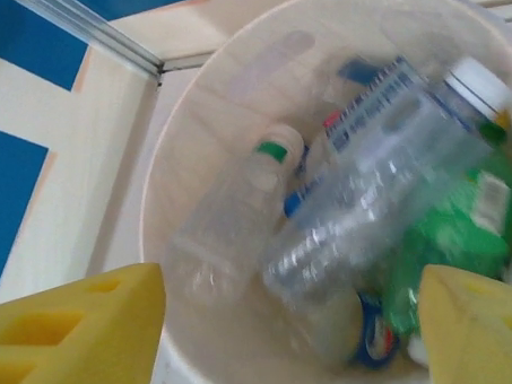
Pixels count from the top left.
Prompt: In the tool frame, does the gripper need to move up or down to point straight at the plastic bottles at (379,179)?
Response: It's down in the gripper's frame.

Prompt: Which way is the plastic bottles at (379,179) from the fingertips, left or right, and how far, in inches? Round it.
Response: Something like 2 inches to the right.

